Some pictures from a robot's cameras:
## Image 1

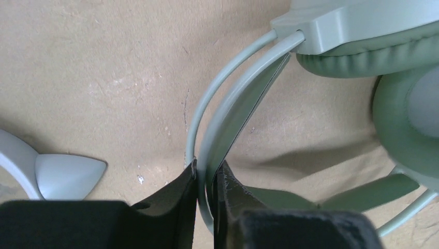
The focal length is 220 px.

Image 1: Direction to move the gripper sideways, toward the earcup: right.
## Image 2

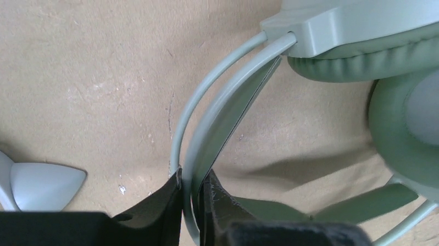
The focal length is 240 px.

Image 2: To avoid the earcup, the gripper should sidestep left.
